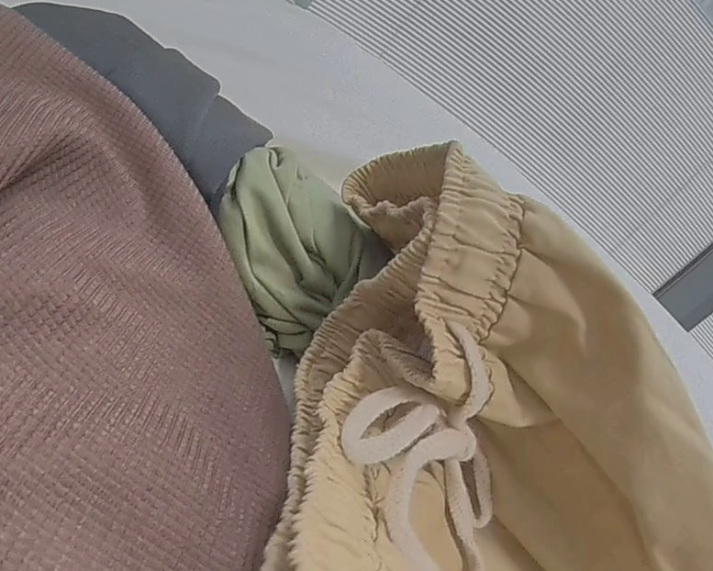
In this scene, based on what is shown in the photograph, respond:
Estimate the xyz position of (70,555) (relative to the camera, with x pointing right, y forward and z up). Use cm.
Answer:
(-5.4, 7.1, -4.7)

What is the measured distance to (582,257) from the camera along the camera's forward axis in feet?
0.483

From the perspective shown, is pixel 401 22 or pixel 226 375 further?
pixel 401 22

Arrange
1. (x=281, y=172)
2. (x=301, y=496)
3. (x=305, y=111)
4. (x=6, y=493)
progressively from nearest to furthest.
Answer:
(x=6, y=493)
(x=301, y=496)
(x=281, y=172)
(x=305, y=111)

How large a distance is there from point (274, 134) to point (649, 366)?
0.289 m

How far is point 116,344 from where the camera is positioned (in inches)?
4.38

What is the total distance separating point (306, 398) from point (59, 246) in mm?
88

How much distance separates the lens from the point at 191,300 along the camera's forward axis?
0.142m

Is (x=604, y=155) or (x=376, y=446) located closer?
(x=376, y=446)

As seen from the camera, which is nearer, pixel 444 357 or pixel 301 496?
pixel 301 496

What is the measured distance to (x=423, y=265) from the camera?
152mm

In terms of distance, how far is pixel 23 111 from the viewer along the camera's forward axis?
0.122 meters

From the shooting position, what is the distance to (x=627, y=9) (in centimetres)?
99.3

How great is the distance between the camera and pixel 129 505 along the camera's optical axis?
0.087 metres

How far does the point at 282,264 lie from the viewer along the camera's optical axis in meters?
0.197

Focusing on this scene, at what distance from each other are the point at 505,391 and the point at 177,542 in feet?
0.366

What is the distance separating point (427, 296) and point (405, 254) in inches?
0.68

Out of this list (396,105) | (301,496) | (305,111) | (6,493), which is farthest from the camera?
(396,105)

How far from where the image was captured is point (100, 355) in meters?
0.106

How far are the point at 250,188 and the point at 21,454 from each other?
0.143 m

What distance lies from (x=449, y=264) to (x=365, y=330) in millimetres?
39

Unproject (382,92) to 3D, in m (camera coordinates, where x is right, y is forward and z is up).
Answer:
(0.038, 0.736, 0.299)

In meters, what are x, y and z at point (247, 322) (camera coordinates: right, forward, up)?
(-0.035, 0.154, -0.011)
